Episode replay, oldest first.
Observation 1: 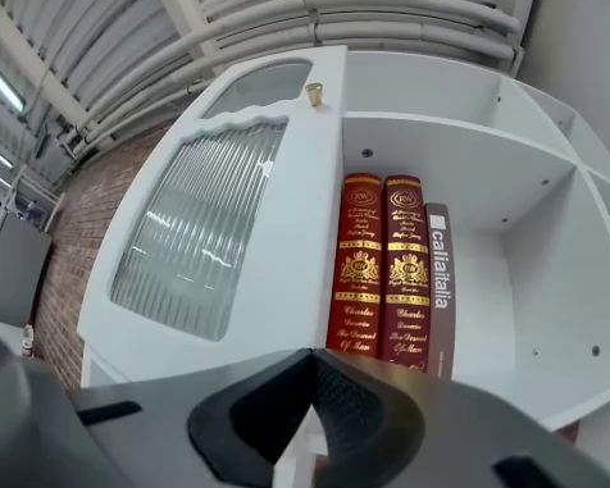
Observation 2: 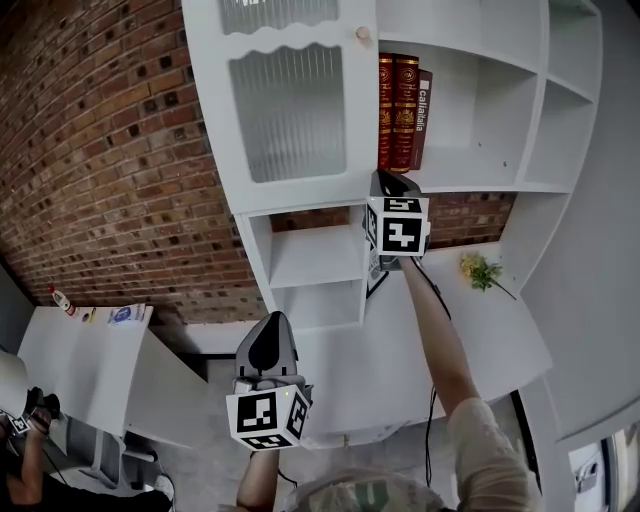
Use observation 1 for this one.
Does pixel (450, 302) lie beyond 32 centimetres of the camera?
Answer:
No.
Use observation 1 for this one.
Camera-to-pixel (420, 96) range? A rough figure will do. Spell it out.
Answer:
Thirty-seven centimetres.
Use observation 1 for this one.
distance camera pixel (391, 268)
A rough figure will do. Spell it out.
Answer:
Nineteen centimetres.
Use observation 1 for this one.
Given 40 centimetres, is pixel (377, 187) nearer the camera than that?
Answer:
Yes.
